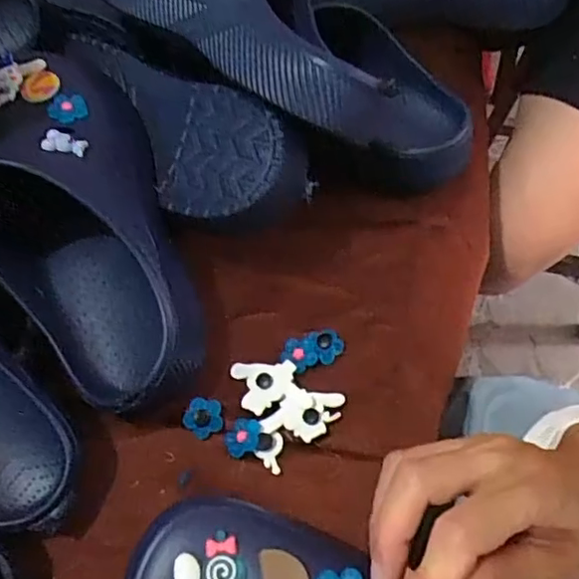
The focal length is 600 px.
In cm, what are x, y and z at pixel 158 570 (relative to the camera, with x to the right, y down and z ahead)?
(-5.6, 12.0, 25.6)

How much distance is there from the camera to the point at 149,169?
42.6 centimetres

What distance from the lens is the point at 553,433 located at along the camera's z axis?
1.501 ft

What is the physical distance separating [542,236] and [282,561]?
493mm

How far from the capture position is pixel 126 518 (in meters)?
0.363

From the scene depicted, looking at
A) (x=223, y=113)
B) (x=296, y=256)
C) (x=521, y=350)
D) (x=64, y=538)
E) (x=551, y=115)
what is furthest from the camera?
(x=521, y=350)

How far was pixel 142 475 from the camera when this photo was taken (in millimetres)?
378

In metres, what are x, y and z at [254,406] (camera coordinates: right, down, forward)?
(-0.023, 0.075, 0.387)

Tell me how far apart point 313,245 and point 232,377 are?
0.129 meters

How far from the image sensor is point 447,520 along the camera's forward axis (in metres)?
0.234

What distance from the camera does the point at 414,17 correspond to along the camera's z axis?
2.048 feet

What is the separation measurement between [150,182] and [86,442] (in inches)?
7.16

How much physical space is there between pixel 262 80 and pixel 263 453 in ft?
0.776

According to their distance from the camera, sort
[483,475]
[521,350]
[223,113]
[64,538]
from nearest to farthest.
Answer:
[483,475] < [64,538] < [223,113] < [521,350]

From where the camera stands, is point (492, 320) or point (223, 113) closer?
point (223, 113)

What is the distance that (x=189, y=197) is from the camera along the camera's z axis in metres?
0.402

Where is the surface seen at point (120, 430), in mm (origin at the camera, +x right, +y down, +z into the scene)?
(-111, 93, 396)

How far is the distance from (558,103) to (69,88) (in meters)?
0.499

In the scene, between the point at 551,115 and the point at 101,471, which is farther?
the point at 551,115

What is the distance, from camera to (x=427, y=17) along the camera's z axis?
625 mm

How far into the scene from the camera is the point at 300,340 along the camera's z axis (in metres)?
0.409

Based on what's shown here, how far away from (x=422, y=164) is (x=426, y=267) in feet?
0.266

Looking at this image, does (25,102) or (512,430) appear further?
(512,430)
